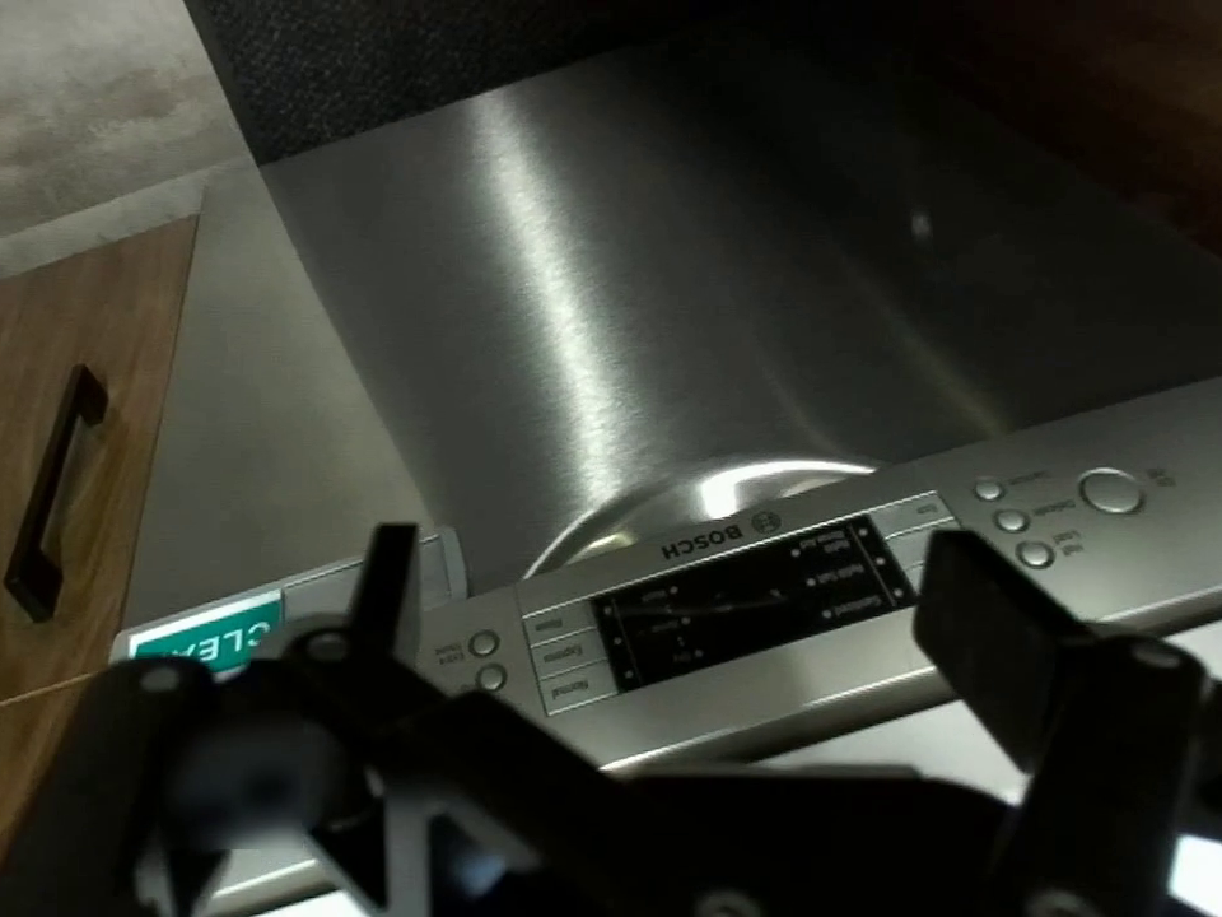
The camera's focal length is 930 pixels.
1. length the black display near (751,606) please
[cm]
12.0 centimetres
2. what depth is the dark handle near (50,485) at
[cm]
57.5 centimetres
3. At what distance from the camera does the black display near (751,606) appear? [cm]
37.5 centimetres
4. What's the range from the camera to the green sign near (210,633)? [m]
0.448 metres
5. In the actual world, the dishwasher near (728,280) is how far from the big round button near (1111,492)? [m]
0.246 metres
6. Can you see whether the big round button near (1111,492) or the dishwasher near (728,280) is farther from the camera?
The dishwasher
